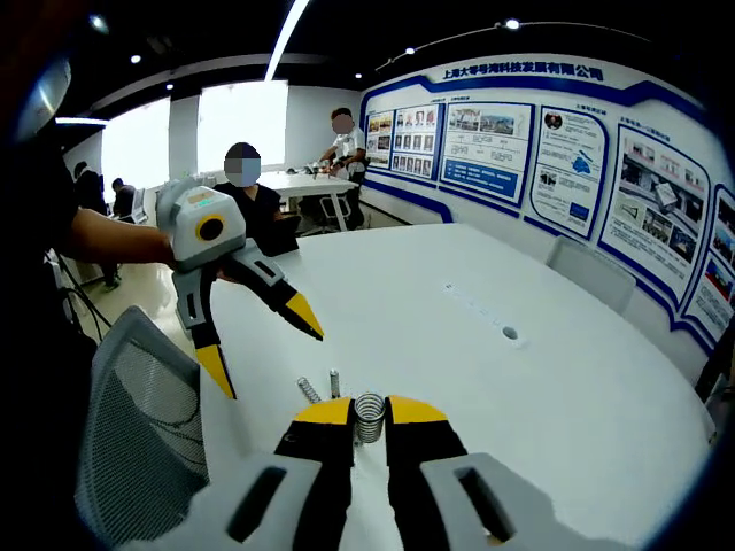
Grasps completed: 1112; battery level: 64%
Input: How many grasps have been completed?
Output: 1112 grasps
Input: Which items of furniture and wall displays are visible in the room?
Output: The room contains white tables, several chairs, and a wall of information panels with blue borders.
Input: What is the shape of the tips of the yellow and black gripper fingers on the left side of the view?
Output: The tips are tapered, narrowing towards their ends.
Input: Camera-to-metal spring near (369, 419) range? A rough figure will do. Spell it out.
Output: Eleven centimetres.
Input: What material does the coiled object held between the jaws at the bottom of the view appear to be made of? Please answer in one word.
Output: Metal
